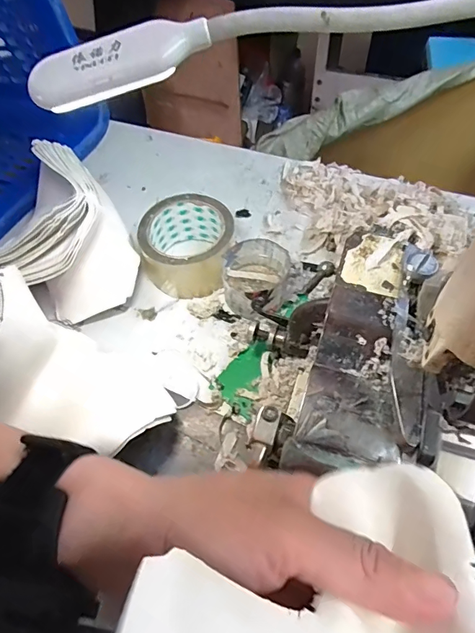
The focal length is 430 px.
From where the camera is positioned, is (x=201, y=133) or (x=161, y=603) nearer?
(x=161, y=603)

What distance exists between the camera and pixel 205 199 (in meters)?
0.466

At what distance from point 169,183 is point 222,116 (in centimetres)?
110.8

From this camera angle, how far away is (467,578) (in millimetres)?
142

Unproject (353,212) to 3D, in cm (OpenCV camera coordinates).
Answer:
(13.5, -12.2, 49.8)

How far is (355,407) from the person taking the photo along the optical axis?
251mm

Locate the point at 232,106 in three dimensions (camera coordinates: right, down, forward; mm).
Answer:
(-17, -745, 1512)

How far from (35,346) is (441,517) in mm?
299

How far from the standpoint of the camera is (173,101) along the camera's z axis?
5.257 ft

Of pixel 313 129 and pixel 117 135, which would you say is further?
pixel 313 129

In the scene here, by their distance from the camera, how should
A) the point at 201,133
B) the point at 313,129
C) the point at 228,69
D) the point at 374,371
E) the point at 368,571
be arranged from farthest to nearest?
the point at 201,133 → the point at 228,69 → the point at 313,129 → the point at 374,371 → the point at 368,571

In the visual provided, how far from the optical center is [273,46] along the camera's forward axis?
1645 mm

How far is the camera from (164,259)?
427 mm

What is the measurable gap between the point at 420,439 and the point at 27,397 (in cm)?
29.9

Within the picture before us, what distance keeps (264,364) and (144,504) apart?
0.250 metres

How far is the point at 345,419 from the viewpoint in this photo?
24.8 centimetres

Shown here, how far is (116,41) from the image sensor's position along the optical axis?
18.9cm

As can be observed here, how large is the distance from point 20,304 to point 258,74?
159.8cm

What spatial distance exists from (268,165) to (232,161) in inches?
1.94

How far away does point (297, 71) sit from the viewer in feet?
6.112

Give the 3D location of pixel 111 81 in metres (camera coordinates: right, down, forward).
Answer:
(-0.055, -0.104, 0.188)

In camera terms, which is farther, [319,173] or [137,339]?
[319,173]

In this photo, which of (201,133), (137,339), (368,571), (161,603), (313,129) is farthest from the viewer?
(201,133)
